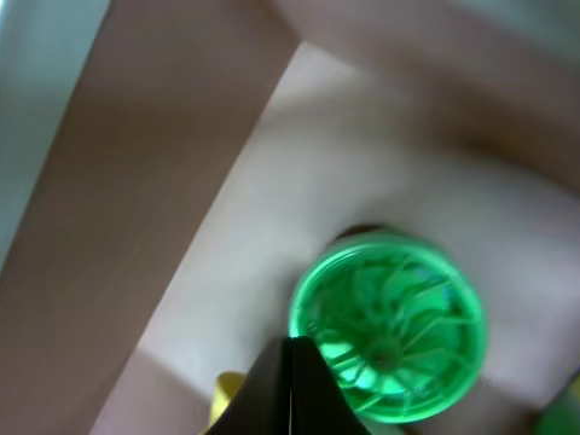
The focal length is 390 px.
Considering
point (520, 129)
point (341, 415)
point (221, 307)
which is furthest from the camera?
point (221, 307)

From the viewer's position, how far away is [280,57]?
0.118m

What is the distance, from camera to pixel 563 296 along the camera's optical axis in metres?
0.115

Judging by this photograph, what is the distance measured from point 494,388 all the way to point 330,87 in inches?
4.24

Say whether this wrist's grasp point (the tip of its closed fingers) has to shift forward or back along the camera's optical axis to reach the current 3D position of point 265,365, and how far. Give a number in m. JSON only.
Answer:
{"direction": "back", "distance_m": 0.019}

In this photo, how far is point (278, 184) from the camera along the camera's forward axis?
13.1 centimetres

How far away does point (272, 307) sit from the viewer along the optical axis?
13.7cm

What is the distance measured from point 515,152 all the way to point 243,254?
0.296ft

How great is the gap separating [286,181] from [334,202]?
1.7cm

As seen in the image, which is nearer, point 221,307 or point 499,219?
point 499,219

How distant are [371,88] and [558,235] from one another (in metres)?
0.069

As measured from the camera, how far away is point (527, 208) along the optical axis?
11.4 centimetres

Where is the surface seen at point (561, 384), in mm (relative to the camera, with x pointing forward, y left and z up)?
(119, -82, -50)

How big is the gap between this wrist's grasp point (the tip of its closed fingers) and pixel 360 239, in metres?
0.040

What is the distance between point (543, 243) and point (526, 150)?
0.090 feet

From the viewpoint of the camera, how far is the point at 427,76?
0.116 m

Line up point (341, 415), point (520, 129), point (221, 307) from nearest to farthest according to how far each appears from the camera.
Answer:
point (341, 415) < point (520, 129) < point (221, 307)

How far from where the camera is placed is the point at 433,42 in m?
0.115

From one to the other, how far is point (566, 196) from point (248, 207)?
0.095 meters

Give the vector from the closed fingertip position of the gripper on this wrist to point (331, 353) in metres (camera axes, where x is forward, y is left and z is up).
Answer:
(0.019, -0.014, -0.005)

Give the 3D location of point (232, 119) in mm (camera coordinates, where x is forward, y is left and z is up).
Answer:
(114, 17, 29)

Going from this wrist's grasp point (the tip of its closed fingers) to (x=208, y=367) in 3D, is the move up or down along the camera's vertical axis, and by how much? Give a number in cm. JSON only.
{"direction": "down", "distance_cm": 2.2}

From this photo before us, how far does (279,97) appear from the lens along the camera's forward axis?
0.126 m

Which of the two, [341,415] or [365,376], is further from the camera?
[365,376]

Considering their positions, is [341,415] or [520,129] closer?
[341,415]

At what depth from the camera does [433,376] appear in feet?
0.362

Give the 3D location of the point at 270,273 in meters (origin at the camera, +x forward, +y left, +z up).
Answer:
(0.136, 0.007, -0.019)
